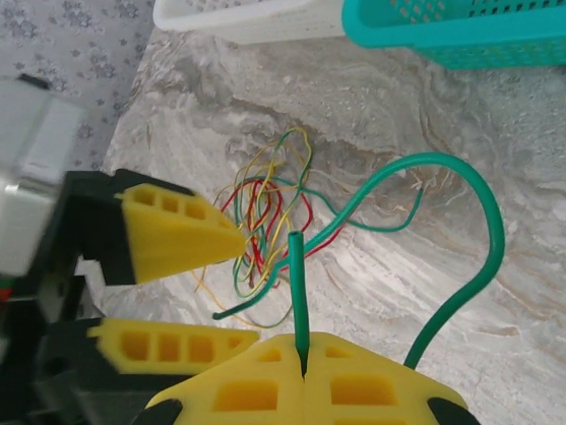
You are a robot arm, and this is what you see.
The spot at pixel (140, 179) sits 0.194 m from the camera.
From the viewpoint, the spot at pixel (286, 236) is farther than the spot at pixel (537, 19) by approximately 0.204 m.
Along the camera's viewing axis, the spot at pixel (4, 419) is 0.129 m out.
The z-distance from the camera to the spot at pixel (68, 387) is 0.126 m.
